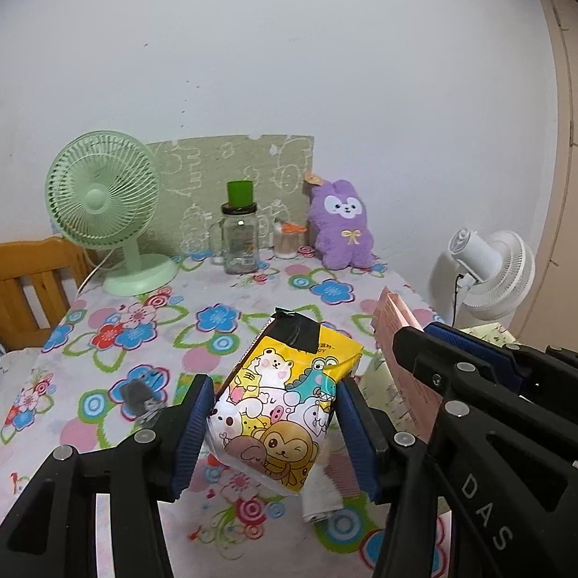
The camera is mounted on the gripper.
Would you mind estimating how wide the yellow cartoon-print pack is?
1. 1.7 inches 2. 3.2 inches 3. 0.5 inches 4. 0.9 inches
1
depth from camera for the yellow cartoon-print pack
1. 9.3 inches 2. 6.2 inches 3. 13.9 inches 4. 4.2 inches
4
